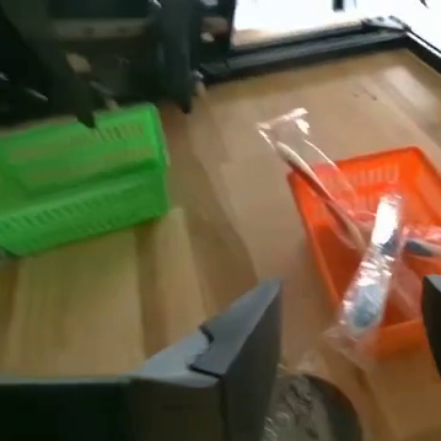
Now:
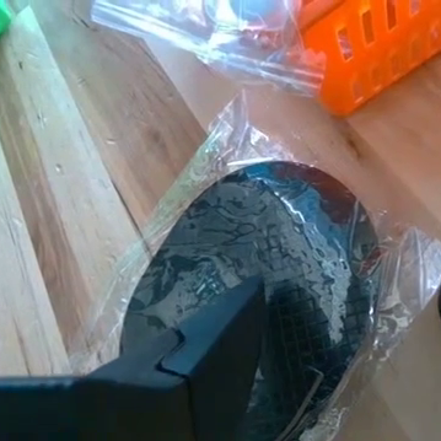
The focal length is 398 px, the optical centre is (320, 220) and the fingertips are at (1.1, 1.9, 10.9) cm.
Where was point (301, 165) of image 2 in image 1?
[328, 381]
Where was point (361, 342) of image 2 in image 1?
out of view
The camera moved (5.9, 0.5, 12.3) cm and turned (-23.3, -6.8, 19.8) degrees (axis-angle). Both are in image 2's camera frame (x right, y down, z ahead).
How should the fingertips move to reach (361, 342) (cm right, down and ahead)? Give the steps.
Same point in image 1: out of view, so can't triangulate
Depth ≈ 10.2 cm
Right of the camera = (x − centre x) × depth / focal length = (361 − 320) × 10.2 / 398 = 1.1 cm
Down from the camera = (y − centre y) × depth / focal length = (342 − 220) × 10.2 / 398 = 3.1 cm
From the fingertips = (right, down, depth) − fingertips = (1.1, 3.1, 10.2) − (1.1, 1.9, 10.9) = (0.0, 1.2, -0.7) cm
Between the fingers? yes
